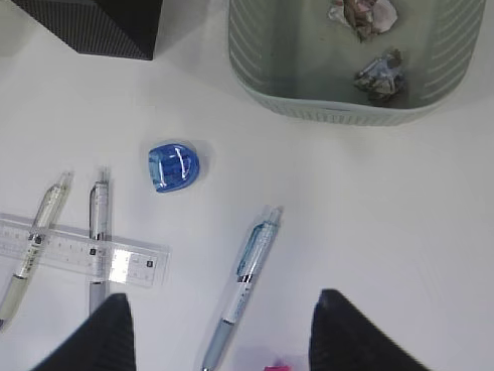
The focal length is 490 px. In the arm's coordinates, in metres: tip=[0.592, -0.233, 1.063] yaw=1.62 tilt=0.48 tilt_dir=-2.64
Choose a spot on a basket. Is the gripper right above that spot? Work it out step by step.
Basket: at (296, 59)
Spot straight below the gripper: (288, 233)
Error right in the picture: about 0.007 m
Error up in the picture: about 0.140 m
Picture right, in the arm's axes = (cos(yaw), sin(yaw)) = (cos(1.62), sin(1.62)) = (-0.049, 0.999)
Picture up, in the arm's axes = (-sin(yaw), cos(yaw)) = (-0.999, -0.049)
Move = error right * picture right + error up * picture up = 0.007 * (-0.049, 0.999) + 0.140 * (-0.999, -0.049) = (-0.140, 0.000) m
Target = tip + move = (0.592, -0.233) + (-0.140, 0.000) = (0.452, -0.233) m
Distance to move = sqrt((-0.140)^2 + 0.000^2) = 0.140 m
Lined up (within 0.02 m)? 0.140 >= 0.02, so no
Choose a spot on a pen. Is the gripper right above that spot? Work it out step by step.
Pen: at (263, 236)
Spot straight below the gripper: (288, 233)
Error right in the picture: about -0.019 m
Error up in the picture: about -0.001 m
Picture right, in the arm's axes = (cos(yaw), sin(yaw)) = (cos(1.62), sin(1.62)) = (-0.049, 0.999)
Picture up, in the arm's axes = (-sin(yaw), cos(yaw)) = (-0.999, -0.049)
Move = error right * picture right + error up * picture up = -0.019 * (-0.049, 0.999) + (-0.001) * (-0.999, -0.049) = (0.002, -0.019) m
Target = tip + move = (0.592, -0.233) + (0.002, -0.019) = (0.594, -0.252) m
Distance to move = sqrt(0.002^2 + (-0.019)^2) = 0.019 m
Lined up (within 0.02 m)? 0.019 < 0.02, so yes
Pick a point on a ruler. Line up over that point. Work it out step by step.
Ruler: at (135, 263)
Spot straight below the gripper: (288, 233)
Error right in the picture: about -0.126 m
Error up in the picture: about -0.025 m
Picture right, in the arm's axes = (cos(yaw), sin(yaw)) = (cos(1.62), sin(1.62)) = (-0.049, 0.999)
Picture up, in the arm's axes = (-sin(yaw), cos(yaw)) = (-0.999, -0.049)
Move = error right * picture right + error up * picture up = -0.126 * (-0.049, 0.999) + (-0.025) * (-0.999, -0.049) = (0.031, -0.125) m
Target = tip + move = (0.592, -0.233) + (0.031, -0.125) = (0.623, -0.358) m
Distance to move = sqrt(0.031^2 + (-0.125)^2) = 0.129 m
Lined up to begin with (within 0.02 m)? 0.129 >= 0.02, so no
